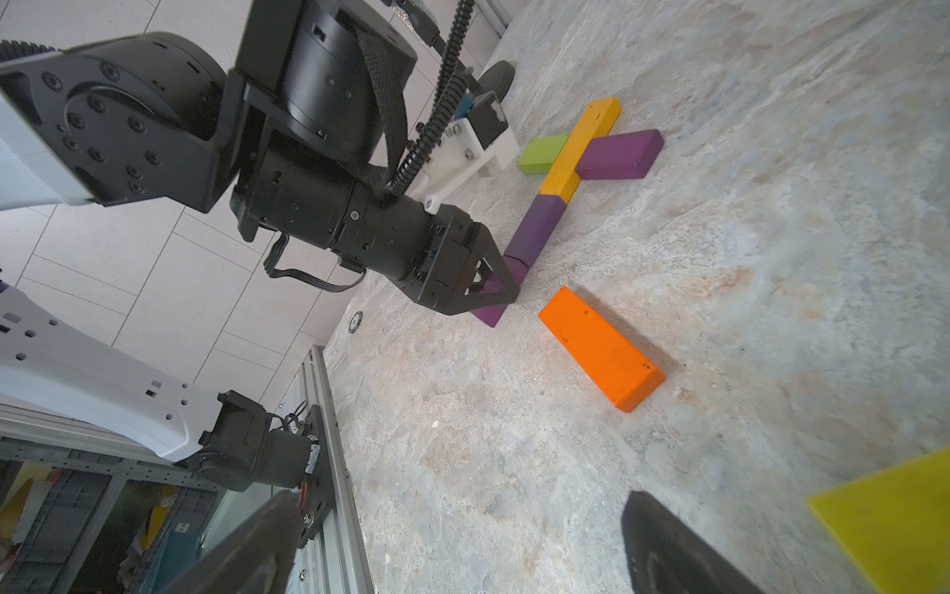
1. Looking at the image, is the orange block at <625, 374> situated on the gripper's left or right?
Right, as far as I can tell.
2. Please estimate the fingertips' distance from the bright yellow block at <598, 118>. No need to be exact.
That's about 0.31 m.
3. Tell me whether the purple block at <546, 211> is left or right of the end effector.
Hmm, right.
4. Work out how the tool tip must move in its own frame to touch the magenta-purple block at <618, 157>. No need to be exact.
Move the gripper 0.12 m to the right, 0.07 m up and 0.22 m forward.
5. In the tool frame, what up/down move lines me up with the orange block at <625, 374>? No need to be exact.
In the gripper frame, the vertical correction needed to align with the orange block at <625, 374> is 0.02 m down.
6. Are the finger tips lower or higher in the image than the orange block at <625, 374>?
In the image, the finger tips appear lower than the orange block at <625, 374>.
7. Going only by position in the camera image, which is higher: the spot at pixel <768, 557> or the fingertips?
In the camera image, the fingertips appear higher than the spot at pixel <768, 557>.
